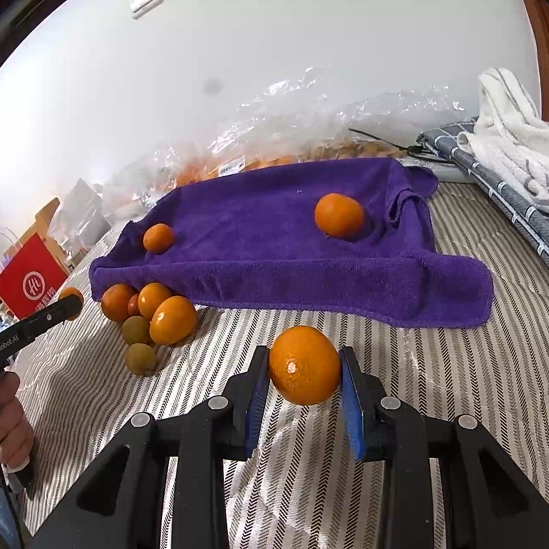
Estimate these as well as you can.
What width must the gripper clear to close on the small orange near (304, 366)? Give it in cm. Reply in plain English.
It measures about 3.0 centimeters.
If I drew a straight line from the purple towel near (248, 246) to the small orange near (304, 366), how long would it be? Give it in cm. Reply in plain English.
I'd say 17.2 centimeters.
which one closer to camera, the purple towel or the small orange near (304, 366)? Reply in plain English.
The small orange, I think.
